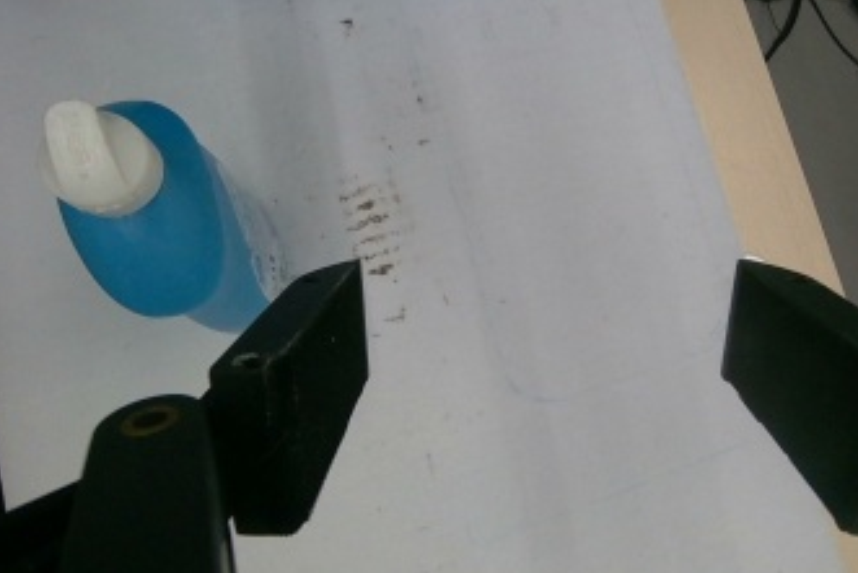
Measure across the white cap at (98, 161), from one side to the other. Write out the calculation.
Actual size ≈ 3.2 cm
Edges: (80, 209), (116, 117)
Apparent size = sqrt((116 - 80)^2 + (209 - 117)^2) = 99 px
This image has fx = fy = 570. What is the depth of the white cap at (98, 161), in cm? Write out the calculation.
Distance = focal length * actual size / apparent size = 570 * 3.2 / 99 = 18.4 cm
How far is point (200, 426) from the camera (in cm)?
6.5
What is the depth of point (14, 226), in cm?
34.5
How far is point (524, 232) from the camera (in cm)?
40.1
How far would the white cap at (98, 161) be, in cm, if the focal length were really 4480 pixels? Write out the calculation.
Distance = focal length * actual size / apparent size = 4480 * 3.2 / 99 = 144.8 cm
